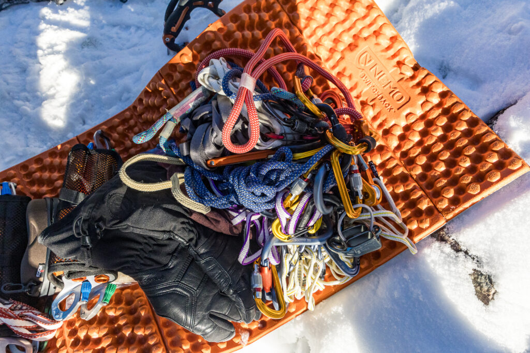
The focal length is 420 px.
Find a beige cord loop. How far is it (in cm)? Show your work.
Position in the image: (162, 184)
Edge pixels: (125, 162), (210, 208)
Apparent size = sqrt((210 - 125)**2 + (208 - 162)**2) = 97 px
Physical size ~ 13.7 cm
Distance = focal length * physical size / apparent size = 420 * 13.7 / 97 = 59.3 cm
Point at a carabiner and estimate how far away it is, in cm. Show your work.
Position in the image: (343, 186)
Edge pixels: (332, 152), (353, 218)
Apparent size = sqrt((353 - 332)**2 + (218 - 152)**2) = 69 px
Physical size ~ 9.0 cm
Distance = focal length * physical size / apparent size = 420 * 9.0 / 69 = 54.8 cm
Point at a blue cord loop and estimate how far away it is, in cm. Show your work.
Position in the image: (245, 180)
Edge pixels: (186, 186), (333, 147)
Apparent size = sqrt((333 - 186)**2 + (186 - 147)**2) = 152 px
Physical size ~ 20.5 cm
Distance = focal length * physical size / apparent size = 420 * 20.5 / 152 = 56.6 cm
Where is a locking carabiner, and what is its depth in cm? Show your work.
Position in the image: (277, 292)
Edge pixels: (260, 258), (275, 318)
Apparent size = sqrt((275 - 260)**2 + (318 - 258)**2) = 62 px
Physical size ~ 9.7 cm
Distance = focal length * physical size / apparent size = 420 * 9.7 / 62 = 65.7 cm
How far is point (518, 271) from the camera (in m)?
0.62
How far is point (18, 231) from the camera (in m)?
0.68
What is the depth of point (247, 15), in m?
0.70
